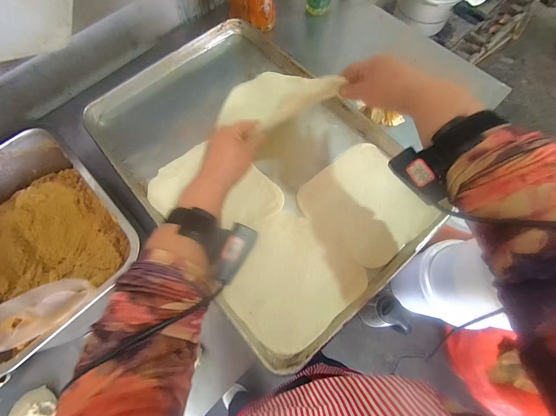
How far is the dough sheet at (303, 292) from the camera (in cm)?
39.6
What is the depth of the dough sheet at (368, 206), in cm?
43.7
